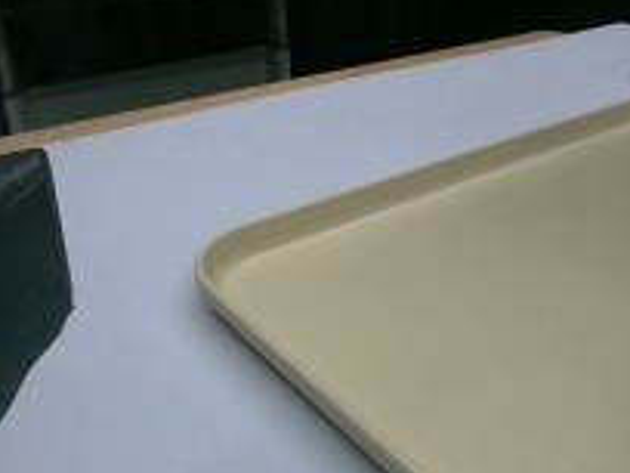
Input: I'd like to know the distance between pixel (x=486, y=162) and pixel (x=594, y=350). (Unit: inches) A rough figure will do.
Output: It's about 6in.
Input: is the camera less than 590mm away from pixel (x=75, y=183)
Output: Yes.
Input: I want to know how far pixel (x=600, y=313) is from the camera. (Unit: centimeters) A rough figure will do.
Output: About 23cm.
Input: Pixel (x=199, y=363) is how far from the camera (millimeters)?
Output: That's 216mm.
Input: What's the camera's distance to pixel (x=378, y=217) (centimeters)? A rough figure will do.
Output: Its depth is about 30cm.
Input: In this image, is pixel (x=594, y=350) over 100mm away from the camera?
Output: Yes.
